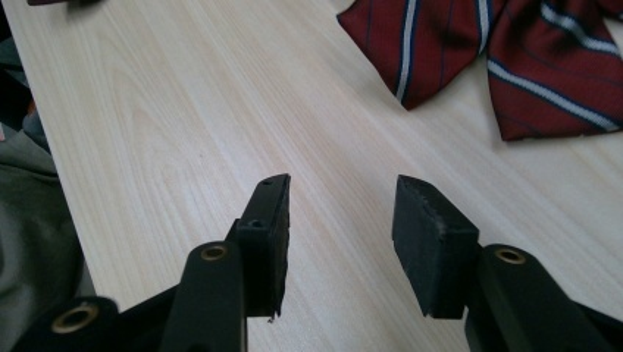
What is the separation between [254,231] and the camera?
0.07 meters

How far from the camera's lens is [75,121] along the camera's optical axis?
228 mm

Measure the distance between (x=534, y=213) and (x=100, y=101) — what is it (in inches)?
10.79

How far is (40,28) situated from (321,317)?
0.32 metres

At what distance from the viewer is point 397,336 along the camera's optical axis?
14.4 centimetres

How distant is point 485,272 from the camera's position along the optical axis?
2.55 inches

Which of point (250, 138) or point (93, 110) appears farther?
point (93, 110)

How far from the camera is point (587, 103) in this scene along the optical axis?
5.66 inches

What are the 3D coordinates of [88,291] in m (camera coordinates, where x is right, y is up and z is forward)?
(-0.180, -0.094, 0.257)

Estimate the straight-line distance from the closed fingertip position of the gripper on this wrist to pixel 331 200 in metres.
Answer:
0.06

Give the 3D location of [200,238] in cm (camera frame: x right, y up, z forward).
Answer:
(-6.2, -3.5, 17.9)

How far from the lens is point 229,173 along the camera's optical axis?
0.19 meters

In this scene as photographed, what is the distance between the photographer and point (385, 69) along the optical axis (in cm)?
15.9

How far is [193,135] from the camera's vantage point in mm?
199

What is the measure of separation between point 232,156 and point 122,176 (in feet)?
0.25

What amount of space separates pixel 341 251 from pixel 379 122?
0.07 meters

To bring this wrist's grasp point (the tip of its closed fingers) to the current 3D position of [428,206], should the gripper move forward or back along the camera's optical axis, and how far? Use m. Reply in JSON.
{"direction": "back", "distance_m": 0.034}

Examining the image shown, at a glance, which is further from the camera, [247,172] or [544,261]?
[247,172]

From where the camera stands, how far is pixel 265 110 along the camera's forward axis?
0.19 metres

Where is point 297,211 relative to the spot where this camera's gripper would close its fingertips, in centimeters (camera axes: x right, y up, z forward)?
(-1.6, -1.3, 5.8)

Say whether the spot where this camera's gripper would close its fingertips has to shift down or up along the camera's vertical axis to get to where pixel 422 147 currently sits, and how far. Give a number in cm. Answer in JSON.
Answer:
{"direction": "up", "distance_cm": 2.1}

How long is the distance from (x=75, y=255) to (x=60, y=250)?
1.2cm

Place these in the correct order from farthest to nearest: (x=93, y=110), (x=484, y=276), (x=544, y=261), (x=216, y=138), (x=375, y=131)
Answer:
1. (x=93, y=110)
2. (x=216, y=138)
3. (x=375, y=131)
4. (x=544, y=261)
5. (x=484, y=276)

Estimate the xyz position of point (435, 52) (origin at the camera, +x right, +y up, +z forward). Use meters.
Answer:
(0.061, 0.061, 0.155)

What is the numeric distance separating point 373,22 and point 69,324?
0.521ft

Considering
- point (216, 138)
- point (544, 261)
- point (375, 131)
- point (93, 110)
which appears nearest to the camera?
point (544, 261)

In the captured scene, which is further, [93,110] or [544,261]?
[93,110]
